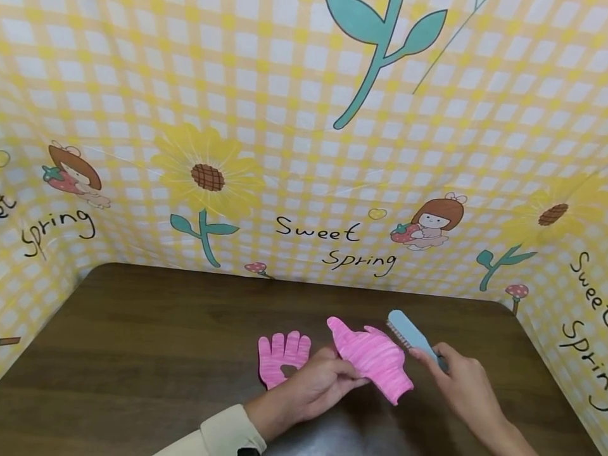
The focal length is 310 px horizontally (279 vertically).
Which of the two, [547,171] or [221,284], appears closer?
[547,171]

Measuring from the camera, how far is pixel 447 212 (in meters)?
0.556

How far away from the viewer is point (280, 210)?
539 millimetres

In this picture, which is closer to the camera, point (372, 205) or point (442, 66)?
point (442, 66)

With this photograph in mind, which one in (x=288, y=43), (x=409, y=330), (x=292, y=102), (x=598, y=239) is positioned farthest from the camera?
(x=598, y=239)

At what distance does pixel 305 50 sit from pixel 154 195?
367 mm

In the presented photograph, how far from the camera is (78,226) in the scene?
0.633 meters

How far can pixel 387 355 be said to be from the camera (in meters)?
0.465

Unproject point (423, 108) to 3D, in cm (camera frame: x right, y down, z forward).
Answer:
(15.7, -17.5, 40.4)

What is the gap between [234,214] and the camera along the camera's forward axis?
0.560 metres

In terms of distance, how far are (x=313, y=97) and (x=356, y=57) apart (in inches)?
2.70

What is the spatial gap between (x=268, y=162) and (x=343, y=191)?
13.0cm

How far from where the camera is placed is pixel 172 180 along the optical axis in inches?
20.91

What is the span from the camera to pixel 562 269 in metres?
0.631

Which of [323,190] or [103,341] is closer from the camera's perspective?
[323,190]

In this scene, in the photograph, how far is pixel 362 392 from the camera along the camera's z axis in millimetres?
547

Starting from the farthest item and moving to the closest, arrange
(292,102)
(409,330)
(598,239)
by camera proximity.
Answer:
1. (598,239)
2. (409,330)
3. (292,102)

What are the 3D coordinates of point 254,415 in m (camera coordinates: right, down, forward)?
(-0.060, 0.250, 0.371)

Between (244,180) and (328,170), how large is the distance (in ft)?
0.451

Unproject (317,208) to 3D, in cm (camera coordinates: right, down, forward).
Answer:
(2.3, -3.8, 52.8)

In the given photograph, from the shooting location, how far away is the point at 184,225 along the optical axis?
1.992ft

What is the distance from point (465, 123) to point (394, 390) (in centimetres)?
42.8

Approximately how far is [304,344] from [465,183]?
1.451ft
